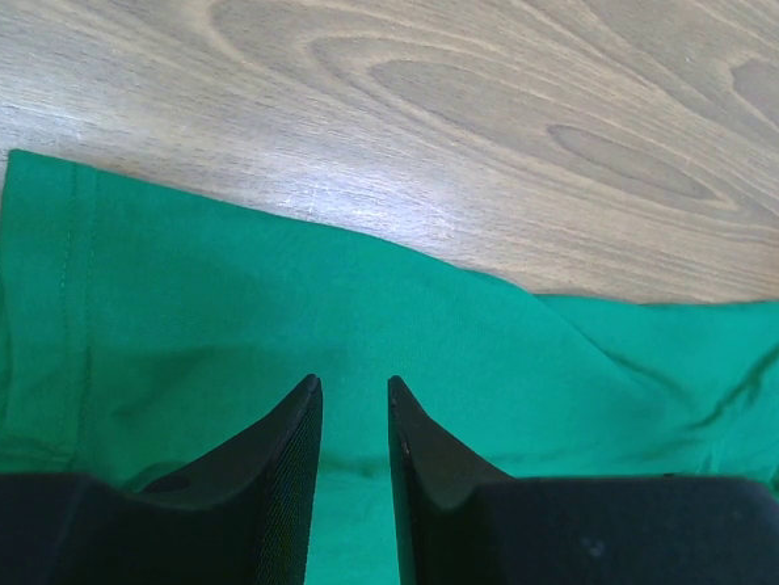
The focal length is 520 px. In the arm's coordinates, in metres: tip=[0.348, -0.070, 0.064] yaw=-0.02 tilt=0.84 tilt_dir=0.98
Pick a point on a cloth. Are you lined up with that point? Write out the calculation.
Cloth: pixel (155, 315)
Where the gripper would land if it went straight down: (290, 351)
Offset right in the image ≈ -0.045 m
Offset up in the image ≈ 0.019 m
Image right, in the arm's axes = (cos(yaw), sin(yaw)) = (cos(-0.02), sin(-0.02)) = (1.000, -0.020)
Image up, in the arm's axes = (-sin(yaw), cos(yaw)) = (0.020, 1.000)
Move = offset right × image right + offset up × image up = -0.045 × (1.000, -0.020) + 0.019 × (0.020, 1.000) = (-0.045, 0.020) m
Goal = tip + move = (0.348, -0.070) + (-0.045, 0.020) = (0.303, -0.050) m
Length of the move = √((-0.045)² + 0.020²) = 0.049 m
Lined up (within 0.02 m)? 0.049 ≥ 0.02, so no
